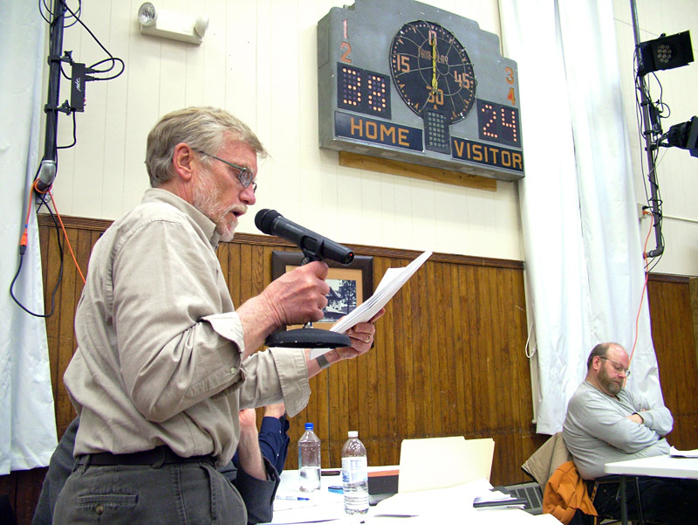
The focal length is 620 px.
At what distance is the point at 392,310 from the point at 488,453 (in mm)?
2003

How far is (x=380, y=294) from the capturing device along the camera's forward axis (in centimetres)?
139

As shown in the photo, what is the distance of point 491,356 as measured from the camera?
4.25 metres

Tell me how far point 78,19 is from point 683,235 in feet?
16.7

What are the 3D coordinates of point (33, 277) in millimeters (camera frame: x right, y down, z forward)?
(-1417, 67, 2783)

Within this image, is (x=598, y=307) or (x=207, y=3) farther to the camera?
(x=598, y=307)

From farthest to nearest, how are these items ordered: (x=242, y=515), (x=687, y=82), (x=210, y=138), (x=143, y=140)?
(x=687, y=82)
(x=143, y=140)
(x=210, y=138)
(x=242, y=515)

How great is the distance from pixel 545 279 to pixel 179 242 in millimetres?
3673

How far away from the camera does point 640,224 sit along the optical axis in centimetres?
524

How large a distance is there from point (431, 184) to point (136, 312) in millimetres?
3402

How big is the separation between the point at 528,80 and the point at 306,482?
11.6ft

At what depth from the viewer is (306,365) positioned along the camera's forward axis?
152cm

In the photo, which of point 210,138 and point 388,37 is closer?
point 210,138

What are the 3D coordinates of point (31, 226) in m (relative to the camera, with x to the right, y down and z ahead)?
(-1.44, -0.16, 2.81)

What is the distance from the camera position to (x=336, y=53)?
3756 millimetres

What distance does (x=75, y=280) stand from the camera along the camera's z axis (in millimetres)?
2982

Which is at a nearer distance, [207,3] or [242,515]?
[242,515]

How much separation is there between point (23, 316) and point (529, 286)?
323 cm

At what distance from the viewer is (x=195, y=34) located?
11.3 feet

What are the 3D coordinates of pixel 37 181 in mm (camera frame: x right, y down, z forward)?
(-1435, -373, 2850)

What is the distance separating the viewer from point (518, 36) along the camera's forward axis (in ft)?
15.6

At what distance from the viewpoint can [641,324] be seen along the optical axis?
4746 mm

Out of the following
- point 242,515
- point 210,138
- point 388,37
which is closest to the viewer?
point 242,515
